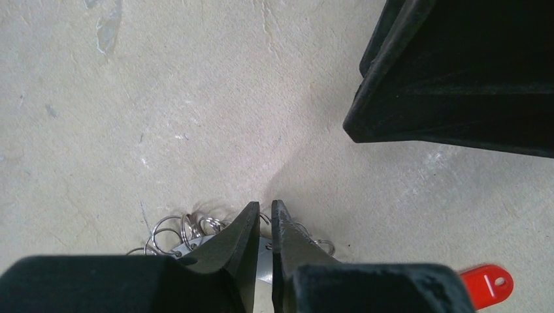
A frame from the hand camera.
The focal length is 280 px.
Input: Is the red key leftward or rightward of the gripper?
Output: Right.
